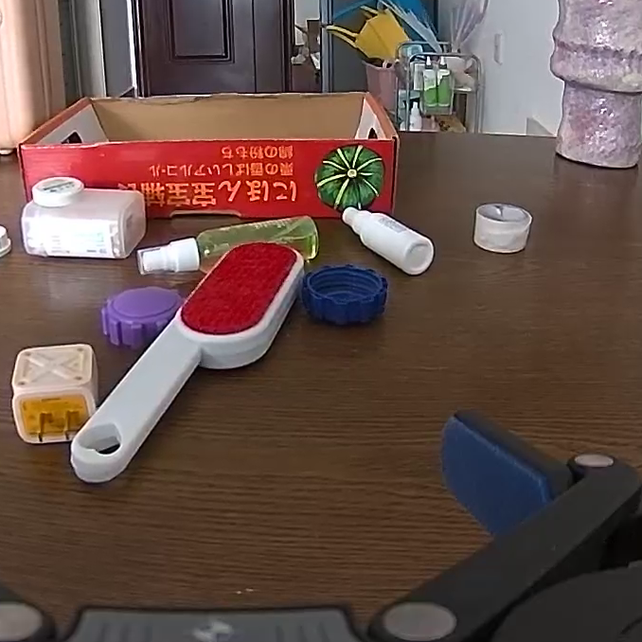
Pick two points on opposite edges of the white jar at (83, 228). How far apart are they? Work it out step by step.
Physical size ≈ 5.5 cm
Opposite edges: (82, 257), (85, 189)
Size in pixels = √((85 − 82)² + (257 − 189)²) = 68 px
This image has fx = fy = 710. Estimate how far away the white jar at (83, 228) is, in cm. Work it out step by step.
Depth = focal length × physical size ÷ size in pixels = 710 × 5.5 ÷ 68 = 57.4 cm
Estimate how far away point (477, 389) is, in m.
0.357
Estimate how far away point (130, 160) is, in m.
0.595
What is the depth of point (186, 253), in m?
0.491
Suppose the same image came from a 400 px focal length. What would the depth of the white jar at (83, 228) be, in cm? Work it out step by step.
Depth = focal length × physical size ÷ size in pixels = 400 × 5.5 ÷ 68 = 32.4 cm
